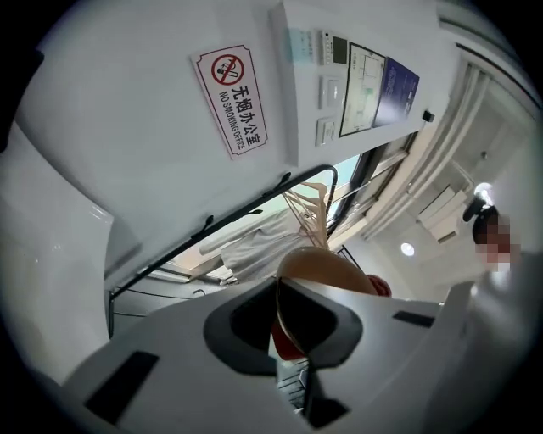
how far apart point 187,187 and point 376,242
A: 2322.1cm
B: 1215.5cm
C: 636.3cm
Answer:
C
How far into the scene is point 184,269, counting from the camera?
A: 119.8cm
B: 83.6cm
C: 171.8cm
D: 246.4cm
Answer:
A
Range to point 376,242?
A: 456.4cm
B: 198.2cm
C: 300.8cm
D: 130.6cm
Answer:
A
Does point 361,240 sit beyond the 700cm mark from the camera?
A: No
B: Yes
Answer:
A
